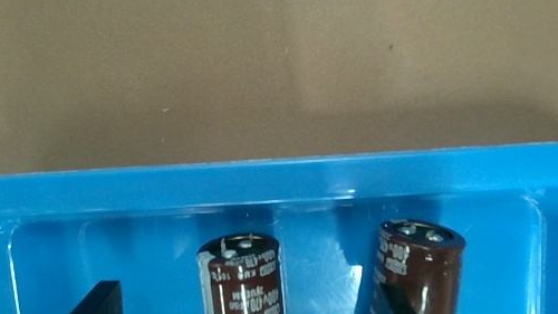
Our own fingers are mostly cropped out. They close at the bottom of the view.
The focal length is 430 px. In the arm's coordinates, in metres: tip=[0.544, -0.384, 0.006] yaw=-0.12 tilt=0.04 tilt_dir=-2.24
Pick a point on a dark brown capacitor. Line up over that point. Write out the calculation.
Dark brown capacitor: at (240, 265)
Going straight down, the gripper lands at: (249, 306)
Gap right in the picture ~ -0.001 m
Gap up in the picture ~ 0.023 m
Picture right, in the arm's axes = (cos(yaw), sin(yaw)) = (cos(-0.12), sin(-0.12)) = (0.993, -0.120)
Picture up, in the arm's axes = (-sin(yaw), cos(yaw)) = (0.120, 0.993)
Move = gap right * picture right + gap up * picture up = -0.001 * (0.993, -0.120) + 0.023 * (0.120, 0.993) = (0.002, 0.023) m
Target = tip + move = (0.544, -0.384) + (0.002, 0.023) = (0.546, -0.361) m
Distance to move = sqrt(0.002**2 + 0.023**2) = 0.023 m
Already lined up (within 0.02 m)? 0.023 >= 0.02, so no
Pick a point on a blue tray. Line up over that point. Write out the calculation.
Blue tray: at (13, 248)
Going straight down, the gripper lands at: (249, 306)
Gap right in the picture ~ -0.097 m
Gap up in the picture ~ 0.020 m
Picture right, in the arm's axes = (cos(yaw), sin(yaw)) = (cos(-0.12), sin(-0.12)) = (0.993, -0.120)
Picture up, in the arm's axes = (-sin(yaw), cos(yaw)) = (0.120, 0.993)
Move = gap right * picture right + gap up * picture up = -0.097 * (0.993, -0.120) + 0.020 * (0.120, 0.993) = (-0.094, 0.032) m
Target = tip + move = (0.544, -0.384) + (-0.094, 0.032) = (0.450, -0.352) m
Distance to move = sqrt((-0.094)**2 + 0.032**2) = 0.099 m
Already lined up (within 0.02 m)? 0.099 >= 0.02, so no
